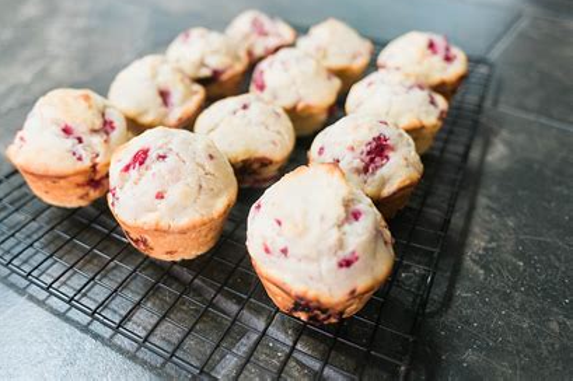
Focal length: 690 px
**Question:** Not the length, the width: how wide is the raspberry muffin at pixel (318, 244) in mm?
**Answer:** I'd estimate 73mm.

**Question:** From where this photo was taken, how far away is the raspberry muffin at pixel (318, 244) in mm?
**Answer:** Approximately 323mm.

